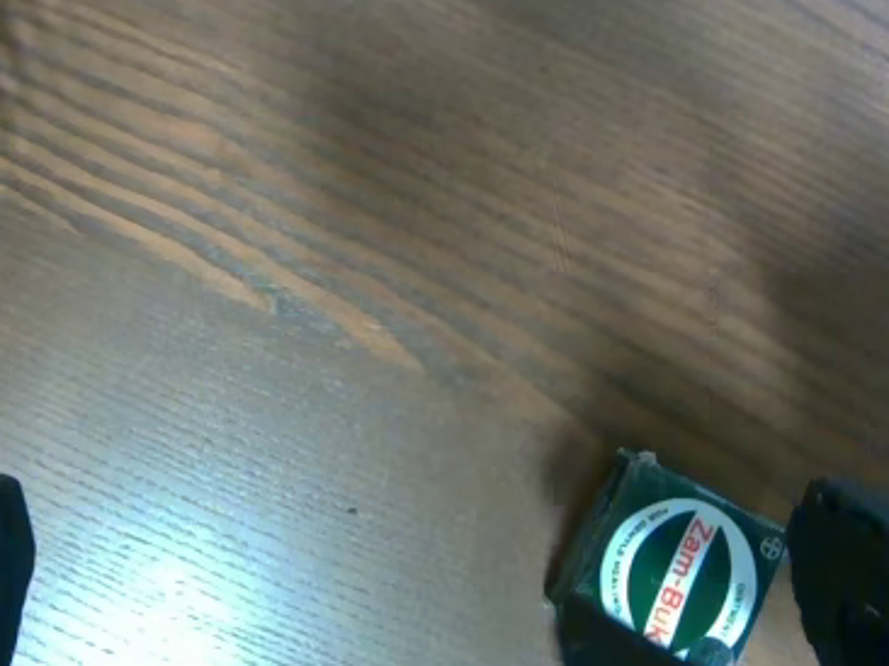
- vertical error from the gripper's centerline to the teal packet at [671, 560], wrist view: down 14.2 cm
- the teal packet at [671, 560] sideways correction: right 9.1 cm
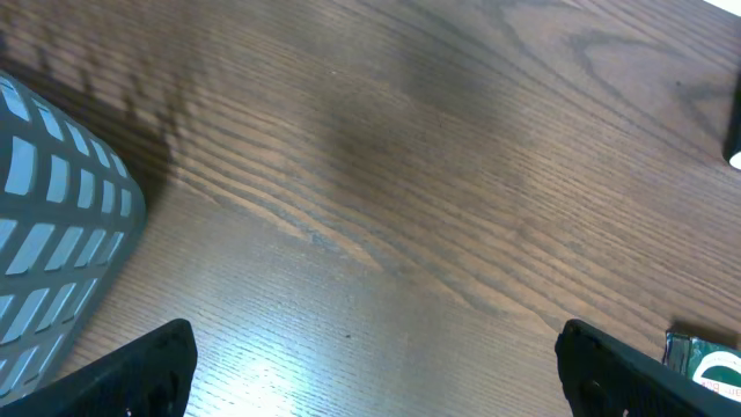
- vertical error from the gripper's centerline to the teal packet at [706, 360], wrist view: down 16.3 cm
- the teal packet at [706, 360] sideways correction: right 26.2 cm
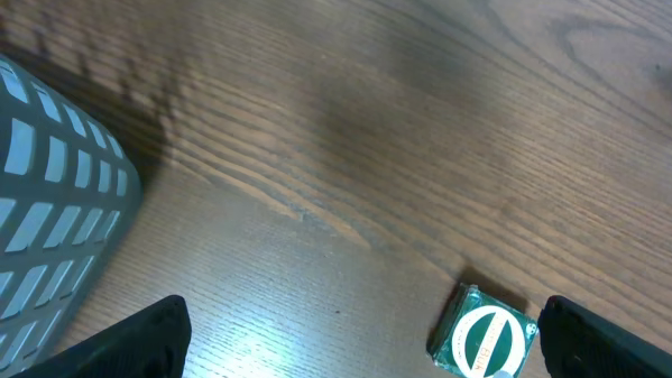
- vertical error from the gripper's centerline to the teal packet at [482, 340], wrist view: down 14.5 cm
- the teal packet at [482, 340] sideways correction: right 9.0 cm
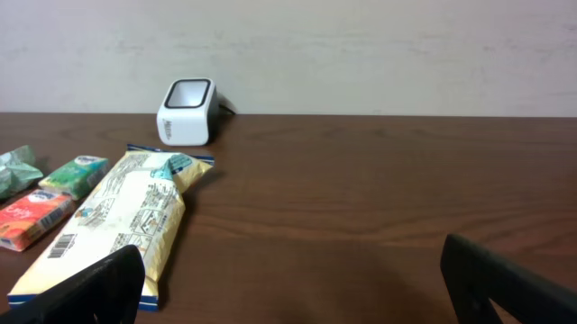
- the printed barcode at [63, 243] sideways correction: left 21.6 cm
